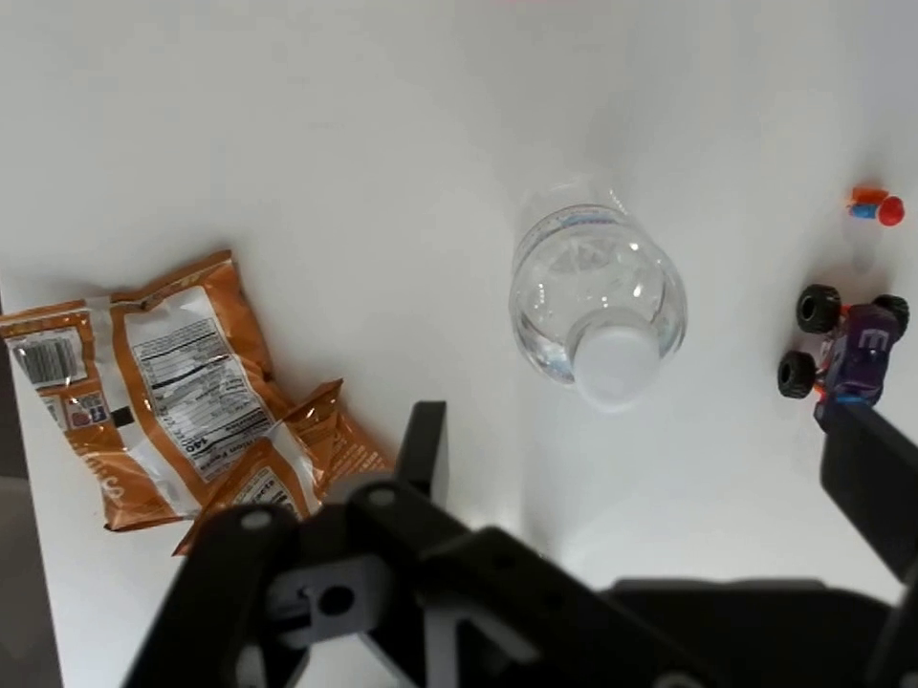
Q1. Give your best guess for how wide the small white cap is.
[A] 6 millimeters
[B] 25 millimeters
[C] 3 millimeters
[D] 12 millimeters
A1. B

Q2. What's farther from the viewpoint: the purple toy truck or the small white cap?
[A] the purple toy truck
[B] the small white cap
A2. A

